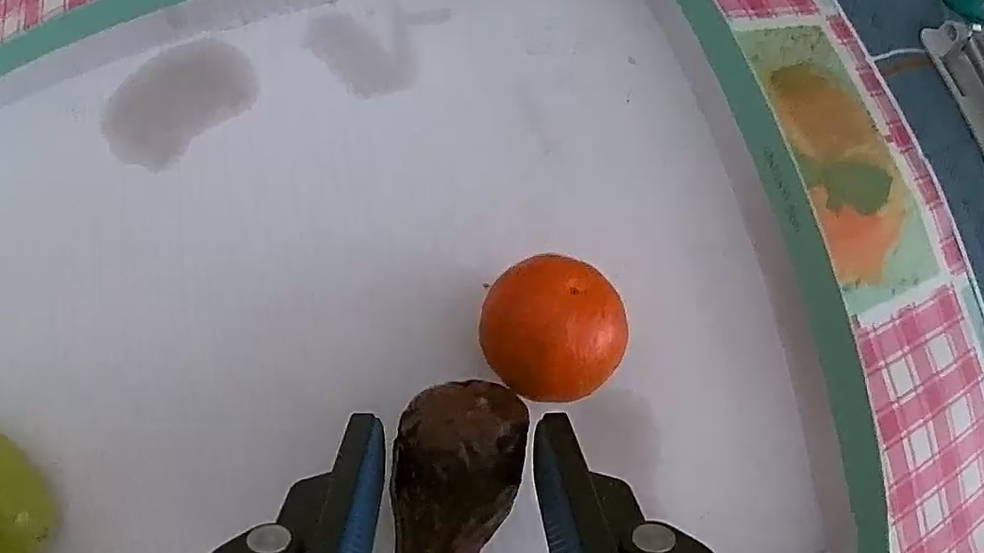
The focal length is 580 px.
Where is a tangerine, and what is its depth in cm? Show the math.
Location: (553, 330)
Endpoints: (500, 276), (605, 380)
Span in pixels = sqrt((605 - 500)^2 + (380 - 276)^2) = 148 px
Physical span: about 3.5 cm
Distance from the camera = focal length * physical span / span in pixels = 580 * 3.5 / 148 = 13.7 cm
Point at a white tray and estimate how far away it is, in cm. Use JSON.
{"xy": [417, 104], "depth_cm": 17.4}
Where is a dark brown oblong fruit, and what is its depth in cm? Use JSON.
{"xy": [458, 444], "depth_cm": 11.6}
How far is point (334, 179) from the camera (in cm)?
16.7
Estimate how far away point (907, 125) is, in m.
0.18
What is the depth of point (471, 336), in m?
0.15
